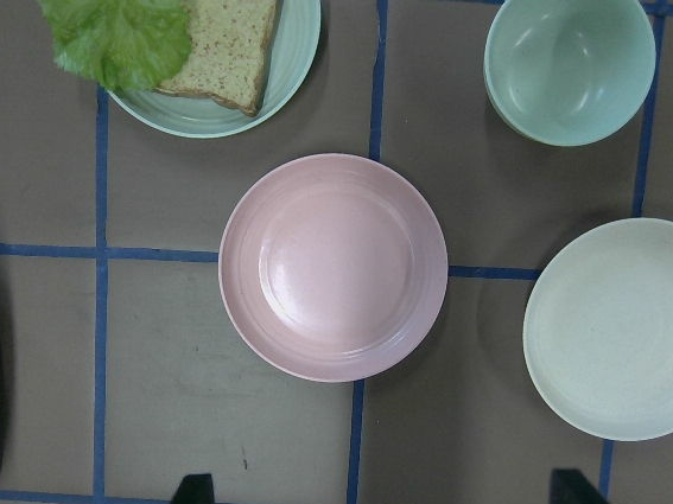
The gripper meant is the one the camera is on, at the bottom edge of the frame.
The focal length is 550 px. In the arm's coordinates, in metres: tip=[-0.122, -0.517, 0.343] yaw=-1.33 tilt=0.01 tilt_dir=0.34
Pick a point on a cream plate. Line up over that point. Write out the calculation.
Cream plate: at (618, 332)
Where the gripper would land: (349, 311)
Error right in the image ~ 0.247 m
Error up in the image ~ -0.022 m
Image right, in the arm's axes = (cos(yaw), sin(yaw)) = (cos(-1.33), sin(-1.33)) = (0.238, -0.971)
Image up, in the arm's axes = (-sin(yaw), cos(yaw)) = (0.971, 0.238)
Move = error right * image right + error up * image up = 0.247 * (0.238, -0.971) + (-0.022) * (0.971, 0.238) = (0.037, -0.245) m
New position = tip + move = (-0.122, -0.517) + (0.037, -0.245) = (-0.085, -0.762) m
Length of the move = sqrt(0.037**2 + (-0.245)**2) = 0.248 m
Lined up to begin with (within 0.02 m)? 0.248 >= 0.02, so no
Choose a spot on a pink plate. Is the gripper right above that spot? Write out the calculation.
Pink plate: at (334, 263)
Where the gripper would land: (349, 311)
Error right in the image ~ -0.014 m
Error up in the image ~ 0.045 m
Image right, in the arm's axes = (cos(yaw), sin(yaw)) = (cos(-1.33), sin(-1.33)) = (0.238, -0.971)
Image up, in the arm's axes = (-sin(yaw), cos(yaw)) = (0.971, 0.238)
Move = error right * image right + error up * image up = -0.014 * (0.238, -0.971) + 0.045 * (0.971, 0.238) = (0.040, 0.024) m
New position = tip + move = (-0.122, -0.517) + (0.040, 0.024) = (-0.082, -0.493) m
Length of the move = sqrt(0.040**2 + 0.024**2) = 0.047 m
Lined up (within 0.02 m)? 0.047 >= 0.02, so no
